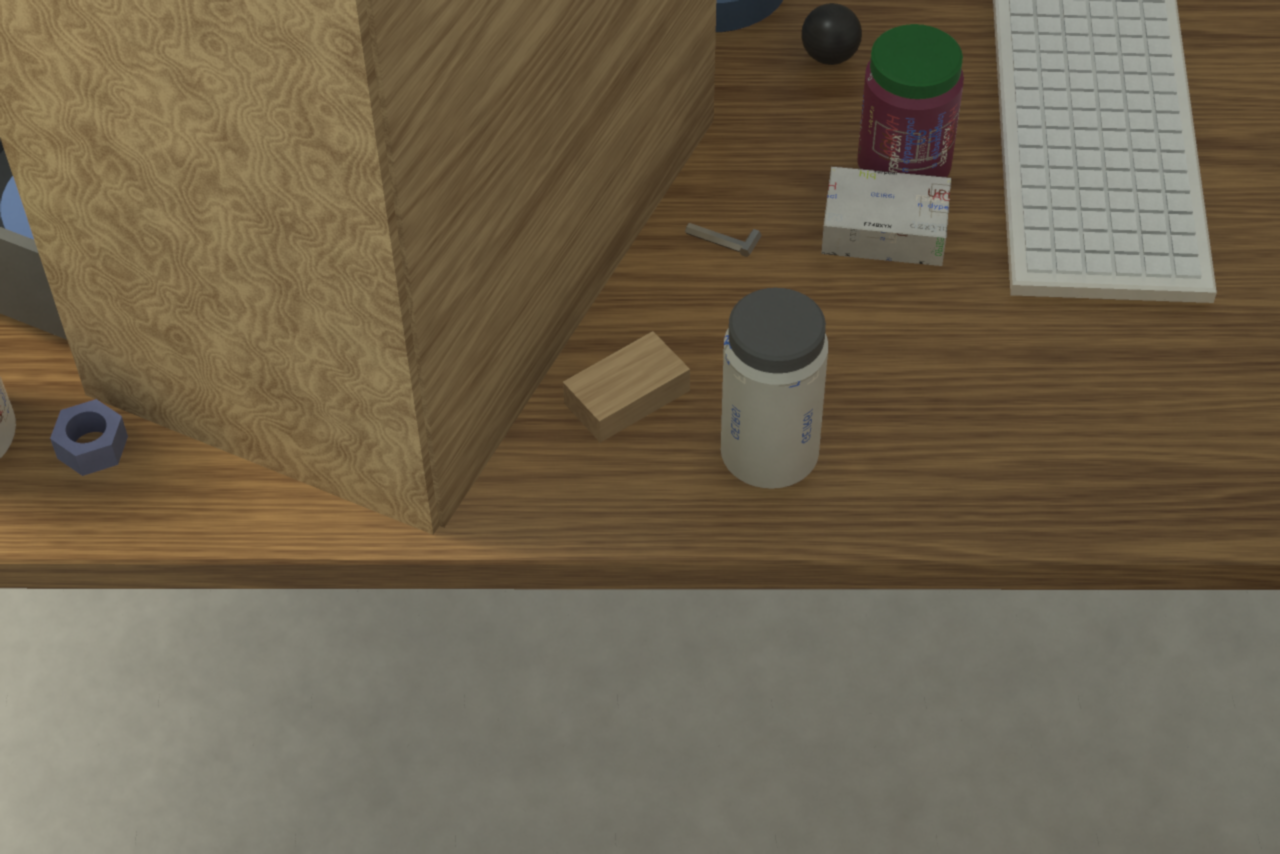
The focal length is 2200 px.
What is the depth value of the block near (626, 386)? Use feet. Roughly is fine. Answer in JSON.
=> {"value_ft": 4}
which is deeper the point at (1195, 610) or the jar near (773, 387)
Answer in JSON.
=> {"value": "point at (1195, 610)"}
Distance from the point at (42, 215) to the ball near (831, 34)? Use feet. Roughly is fine. Answer in JSON.
=> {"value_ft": 2}
quick check: the point at (532, 294) or the ball near (831, 34) closer to cam? Answer in JSON.
=> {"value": "point at (532, 294)"}
Measured from the camera, is the point at (838, 19) farther than the point at (42, 215)? Answer in JSON.
=> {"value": true}
